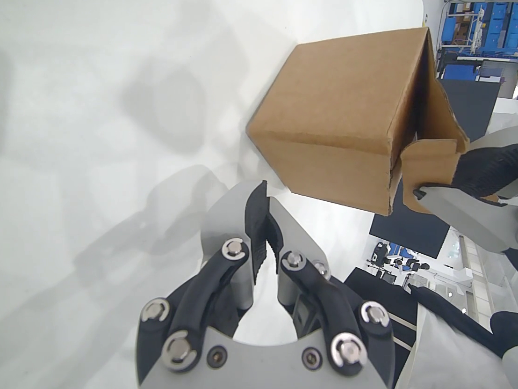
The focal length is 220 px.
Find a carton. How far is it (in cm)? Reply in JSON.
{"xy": [347, 124], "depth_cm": 10.6}
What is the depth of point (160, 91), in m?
0.096
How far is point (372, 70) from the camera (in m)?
0.114
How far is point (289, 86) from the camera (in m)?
0.137
